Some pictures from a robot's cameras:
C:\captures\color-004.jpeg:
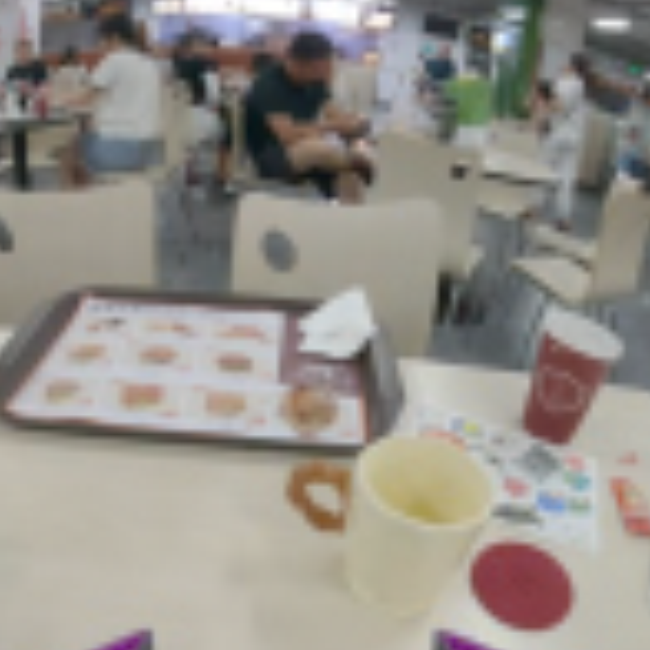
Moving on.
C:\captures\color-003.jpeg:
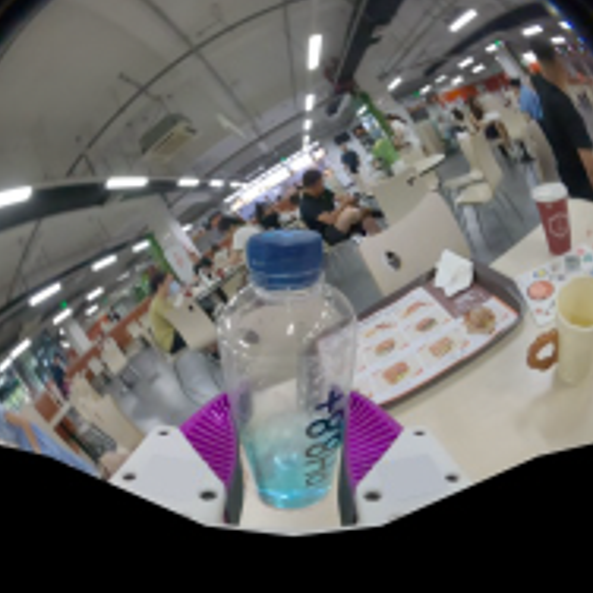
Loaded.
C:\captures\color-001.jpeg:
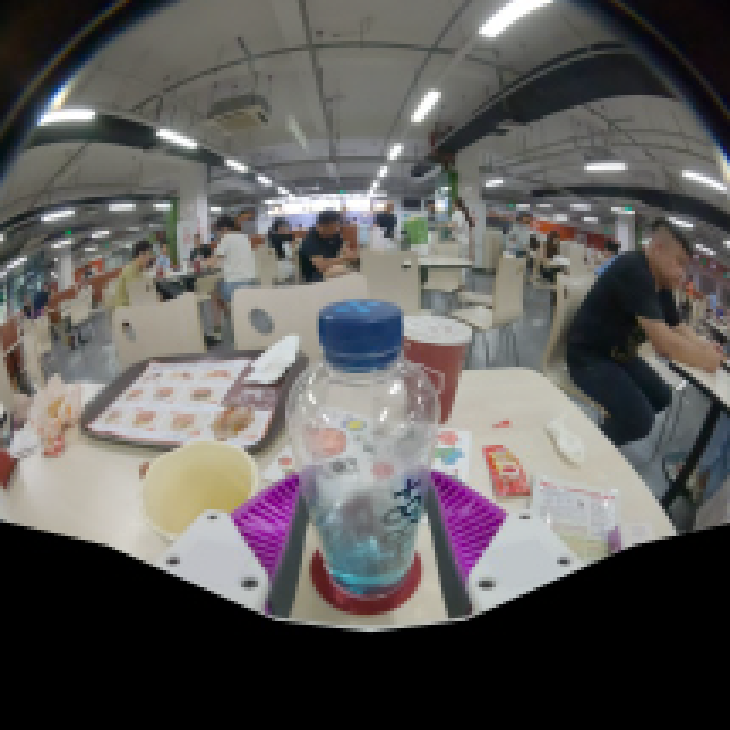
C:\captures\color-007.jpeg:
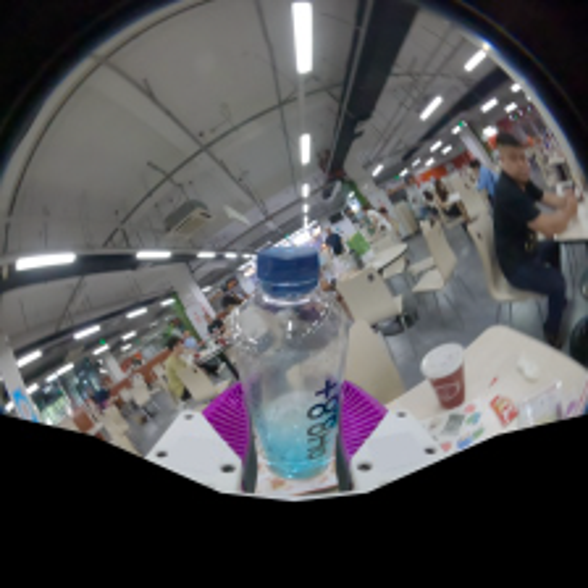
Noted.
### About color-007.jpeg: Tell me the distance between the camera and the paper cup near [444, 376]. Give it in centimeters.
31.5

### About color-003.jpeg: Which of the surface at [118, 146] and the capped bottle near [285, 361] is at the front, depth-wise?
capped bottle near [285, 361]

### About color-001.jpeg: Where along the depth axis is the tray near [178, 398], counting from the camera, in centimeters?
42.0

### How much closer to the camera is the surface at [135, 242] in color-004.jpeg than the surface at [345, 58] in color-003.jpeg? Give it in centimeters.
287.1

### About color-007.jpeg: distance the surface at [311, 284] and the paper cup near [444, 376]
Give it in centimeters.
36.9

